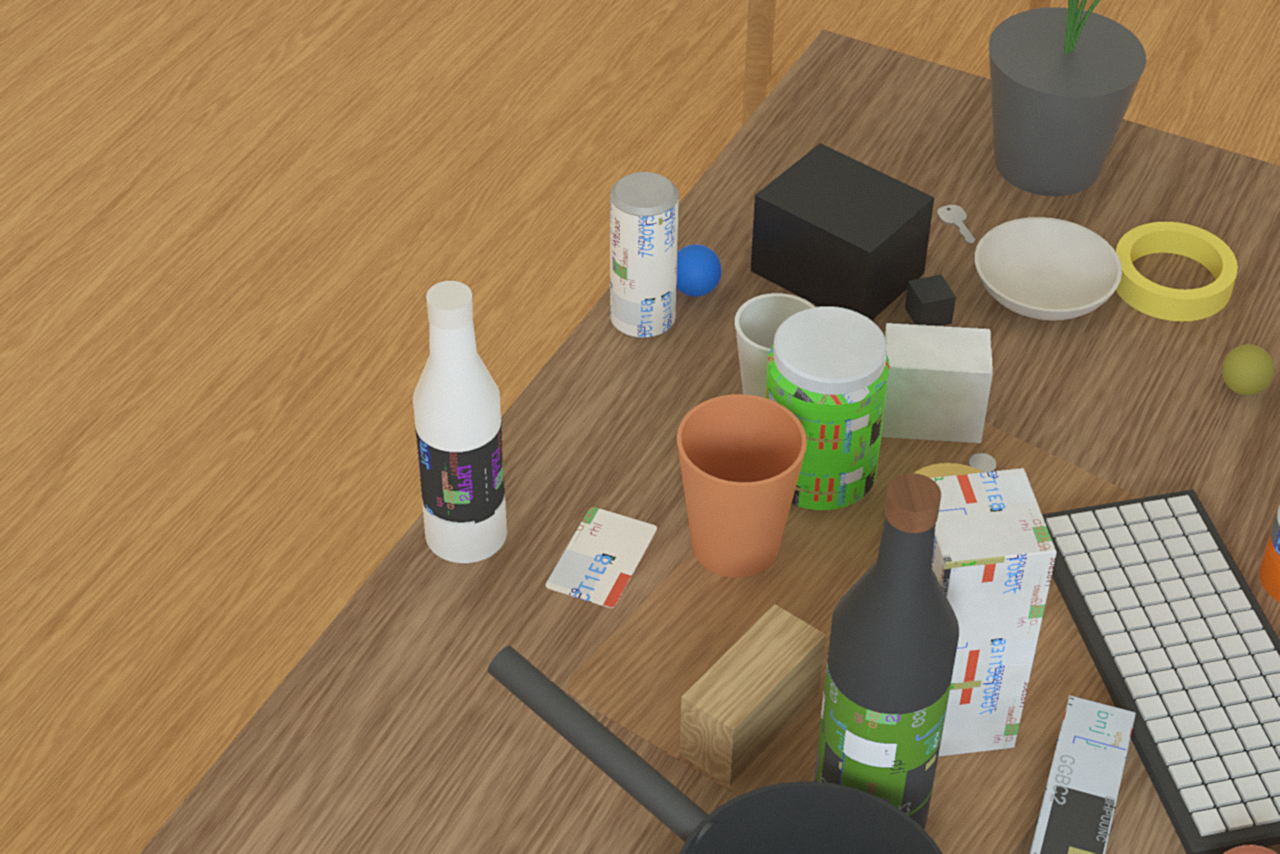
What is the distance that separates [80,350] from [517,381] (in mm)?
550

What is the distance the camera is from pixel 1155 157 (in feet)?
6.246

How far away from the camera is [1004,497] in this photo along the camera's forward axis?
4.363ft

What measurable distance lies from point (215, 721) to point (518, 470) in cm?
77.9

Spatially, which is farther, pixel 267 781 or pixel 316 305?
pixel 316 305

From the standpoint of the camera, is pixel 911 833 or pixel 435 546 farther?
pixel 435 546

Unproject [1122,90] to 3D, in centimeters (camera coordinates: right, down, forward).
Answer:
(40.1, -28.0, 177.6)

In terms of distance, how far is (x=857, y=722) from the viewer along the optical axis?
128.2 cm

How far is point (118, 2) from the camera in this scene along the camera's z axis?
10.551 ft

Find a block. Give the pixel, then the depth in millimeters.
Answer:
[751,694], 1389 millimeters

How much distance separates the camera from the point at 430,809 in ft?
4.586

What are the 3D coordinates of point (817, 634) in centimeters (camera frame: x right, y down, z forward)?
(11.9, 13.9, 142.5)

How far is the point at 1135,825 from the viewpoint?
4.572ft

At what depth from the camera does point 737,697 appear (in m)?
1.387

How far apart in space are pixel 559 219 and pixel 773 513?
4.652 feet

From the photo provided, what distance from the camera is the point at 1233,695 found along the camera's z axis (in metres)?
1.448

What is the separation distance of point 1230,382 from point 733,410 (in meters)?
0.421

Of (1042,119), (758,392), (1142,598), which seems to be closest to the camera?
(1142,598)

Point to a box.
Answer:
[937,382]
